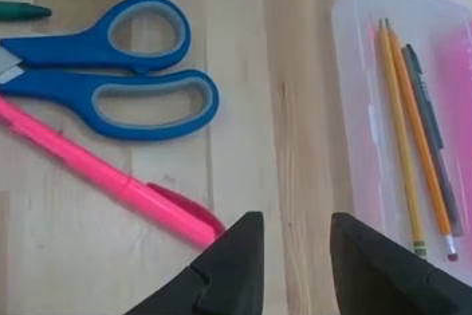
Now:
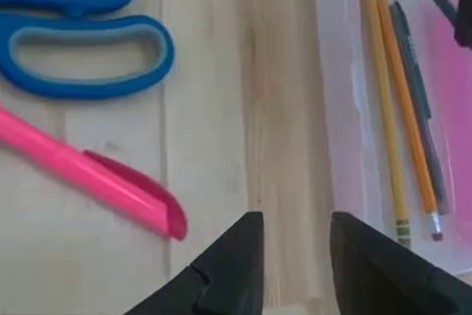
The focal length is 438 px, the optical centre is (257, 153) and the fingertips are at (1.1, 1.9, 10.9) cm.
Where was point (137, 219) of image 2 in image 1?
[187, 240]
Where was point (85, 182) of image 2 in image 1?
[147, 209]
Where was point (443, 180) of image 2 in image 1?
[456, 205]
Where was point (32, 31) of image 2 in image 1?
[109, 87]
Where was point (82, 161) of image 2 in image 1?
[145, 192]
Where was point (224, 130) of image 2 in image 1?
[260, 163]
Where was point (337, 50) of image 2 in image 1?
[355, 90]
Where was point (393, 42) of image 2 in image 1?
[406, 79]
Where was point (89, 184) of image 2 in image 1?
[150, 210]
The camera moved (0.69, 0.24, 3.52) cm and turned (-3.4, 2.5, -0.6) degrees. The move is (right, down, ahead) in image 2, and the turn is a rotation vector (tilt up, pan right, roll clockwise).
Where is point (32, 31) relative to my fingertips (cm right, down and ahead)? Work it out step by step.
Same point in image 1: (109, 87)
Lens distortion: small
With the camera's turn undone = (109, 87) rotated by (3.4, -2.5, 0.6) degrees = (86, 57)
Shift in x = 86 - 32 = 54 px
Pixels from centre = 86 - 257 = -171 px
Depth = (focal length * move right - pixels from centre * move ahead) / shift = (438 * 0.69 - (-171) * 3.52) / 54 = (302.22 - (-601.92)) / 54 = 904.14 / 54 = 16.7 cm
Right of the camera = (x - centre x) * depth / focal length = (32 - 257) * 16.7 / 438 = -8.6 cm
Down from the camera = (y - centre y) * depth / focal length = (31 - 153) * 16.7 / 438 = -4.7 cm
Offset = (right, down, depth) - fingertips = (-8.6, -4.7, 16.7) - (1.1, 1.9, 10.9) = (-9.7, -6.6, 5.8) cm
Between the fingers? no
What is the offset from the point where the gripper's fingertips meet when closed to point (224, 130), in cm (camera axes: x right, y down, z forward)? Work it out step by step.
Same point in image 1: (260, 163)
Lens distortion: small
With the camera's turn undone = (260, 163) rotated by (3.4, -2.5, 0.6) degrees = (241, 137)
Shift in x = 241 - 224 = 17 px
Pixels from centre = 241 - 257 = -16 px
Depth = (focal length * move right - pixels from centre * move ahead) / shift = (438 * 0.69 - (-16) * 3.52) / 17 = (302.22 - (-56.32)) / 17 = 358.54 / 17 = 21.1 cm
Right of the camera = (x - centre x) * depth / focal length = (224 - 257) * 21.1 / 438 = -1.6 cm
Down from the camera = (y - centre y) * depth / focal length = (130 - 153) * 21.1 / 438 = -1.1 cm
Offset = (right, down, depth) - fingertips = (-1.6, -1.1, 21.1) - (1.1, 1.9, 10.9) = (-2.7, -3.0, 10.2) cm
Between the fingers? no
